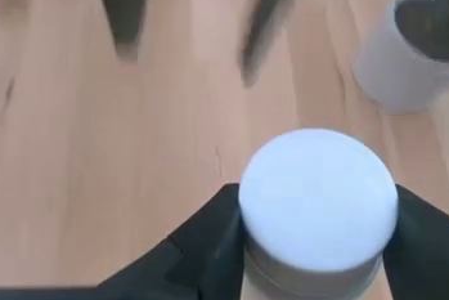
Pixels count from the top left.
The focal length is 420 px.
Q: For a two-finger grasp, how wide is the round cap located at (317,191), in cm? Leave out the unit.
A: 3.3
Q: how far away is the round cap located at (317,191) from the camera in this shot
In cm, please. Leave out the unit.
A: 9.3
